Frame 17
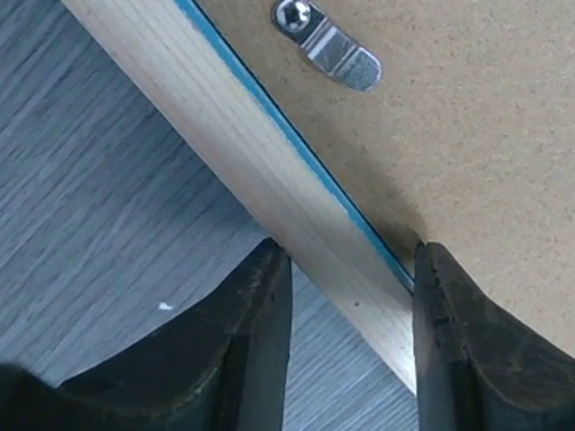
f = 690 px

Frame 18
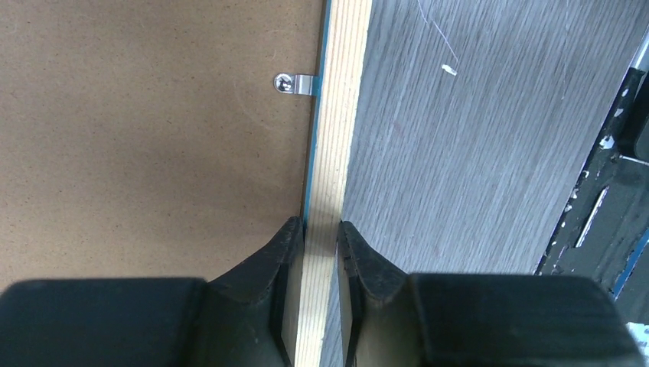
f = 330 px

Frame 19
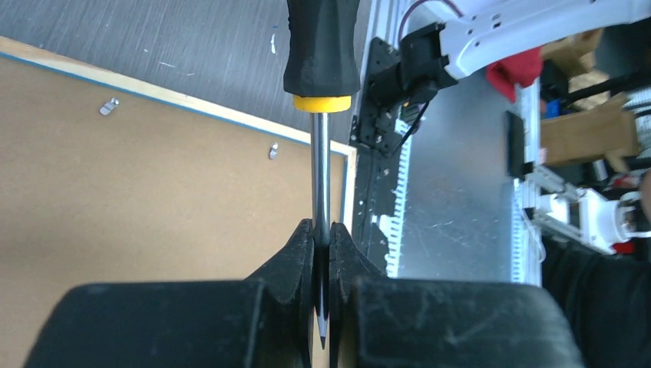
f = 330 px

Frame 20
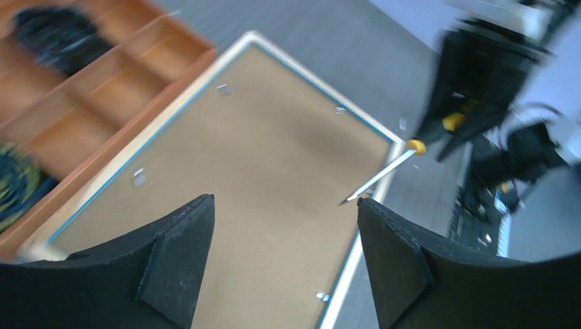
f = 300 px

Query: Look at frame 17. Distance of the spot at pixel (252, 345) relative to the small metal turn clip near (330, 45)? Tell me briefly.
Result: Just about 6.4 cm.
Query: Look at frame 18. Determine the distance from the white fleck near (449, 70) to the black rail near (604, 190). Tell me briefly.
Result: Straight line: 12.1 cm.
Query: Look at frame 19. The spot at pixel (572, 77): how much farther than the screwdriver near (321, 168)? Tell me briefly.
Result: Something like 267.3 cm.
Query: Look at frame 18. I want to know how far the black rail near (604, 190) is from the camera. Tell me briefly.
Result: Depth: 18.6 cm.
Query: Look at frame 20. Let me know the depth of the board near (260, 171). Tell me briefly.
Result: Somewhere near 42.6 cm.
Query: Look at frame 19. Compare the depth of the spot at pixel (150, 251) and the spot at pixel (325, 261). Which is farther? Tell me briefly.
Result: It would be the spot at pixel (150, 251).
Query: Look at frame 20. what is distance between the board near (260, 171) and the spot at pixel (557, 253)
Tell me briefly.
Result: My estimate is 61.1 cm.
